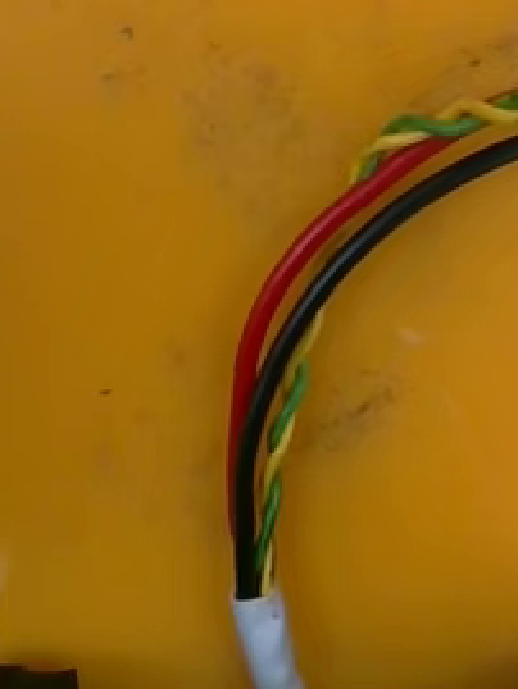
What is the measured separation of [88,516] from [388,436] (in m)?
0.030

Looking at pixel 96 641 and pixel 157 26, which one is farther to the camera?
pixel 96 641

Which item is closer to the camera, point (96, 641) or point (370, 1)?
point (370, 1)

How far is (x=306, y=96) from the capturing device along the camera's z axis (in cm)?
8.2

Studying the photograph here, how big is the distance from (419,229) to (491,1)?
2.0cm

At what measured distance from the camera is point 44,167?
0.086 metres

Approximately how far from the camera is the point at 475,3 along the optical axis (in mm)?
78

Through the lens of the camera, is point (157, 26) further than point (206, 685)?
No

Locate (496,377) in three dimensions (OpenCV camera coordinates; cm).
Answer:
(2.1, 0.3, 9.2)

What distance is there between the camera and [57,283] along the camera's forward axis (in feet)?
0.297

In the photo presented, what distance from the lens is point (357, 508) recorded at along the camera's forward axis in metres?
0.098

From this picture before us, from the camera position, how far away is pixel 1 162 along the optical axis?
8.6 cm

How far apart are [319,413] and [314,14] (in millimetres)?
36

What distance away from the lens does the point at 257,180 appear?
0.086 metres

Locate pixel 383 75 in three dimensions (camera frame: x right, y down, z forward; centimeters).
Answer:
(1.0, -2.2, 8.1)

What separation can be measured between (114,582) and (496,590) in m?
0.037

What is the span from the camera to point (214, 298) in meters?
0.090

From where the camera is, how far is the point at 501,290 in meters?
0.088

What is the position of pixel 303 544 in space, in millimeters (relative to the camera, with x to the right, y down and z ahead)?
(4, 19, 100)

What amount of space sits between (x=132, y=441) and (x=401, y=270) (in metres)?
0.030
